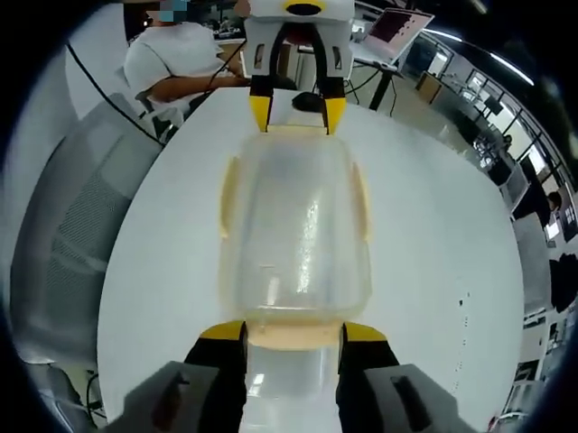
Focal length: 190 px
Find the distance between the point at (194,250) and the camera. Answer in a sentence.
The camera sees the point at (194,250) at a depth of 216 millimetres.
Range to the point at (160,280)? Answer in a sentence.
From the lens, the point at (160,280) is about 193 millimetres away.
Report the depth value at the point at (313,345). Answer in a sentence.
The distance between the lens and the point at (313,345) is 108 millimetres.
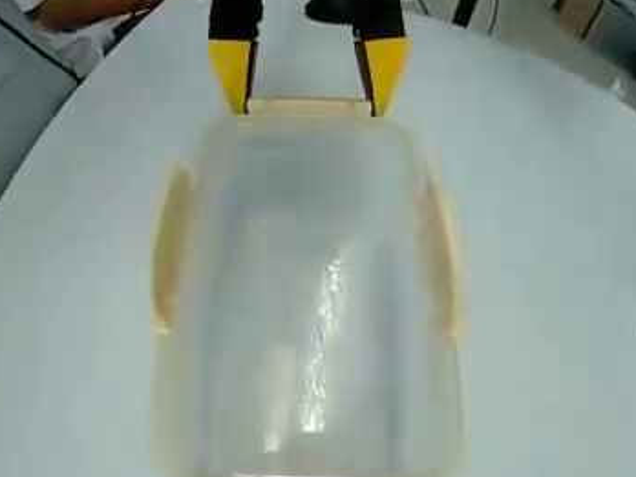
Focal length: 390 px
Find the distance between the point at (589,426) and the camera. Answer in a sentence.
The camera sees the point at (589,426) at a depth of 200 millimetres.
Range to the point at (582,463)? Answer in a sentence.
From the lens, the point at (582,463) is about 185 millimetres away.
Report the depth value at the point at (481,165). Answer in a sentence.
The distance between the lens and the point at (481,165) is 326 millimetres.
